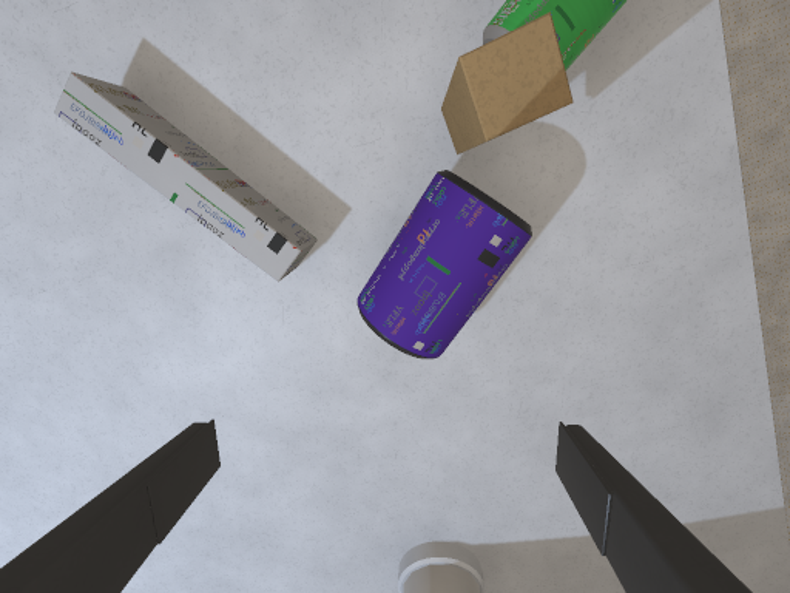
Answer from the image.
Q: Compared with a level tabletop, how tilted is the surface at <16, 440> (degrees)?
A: 0
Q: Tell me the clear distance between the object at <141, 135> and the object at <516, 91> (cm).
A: 12.3
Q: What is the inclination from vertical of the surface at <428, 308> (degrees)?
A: 87
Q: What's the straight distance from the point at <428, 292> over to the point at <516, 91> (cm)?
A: 11.5
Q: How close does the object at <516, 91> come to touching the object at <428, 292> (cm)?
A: 1.4
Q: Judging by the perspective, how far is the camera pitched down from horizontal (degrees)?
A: 71
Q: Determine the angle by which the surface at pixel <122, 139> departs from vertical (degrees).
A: 90
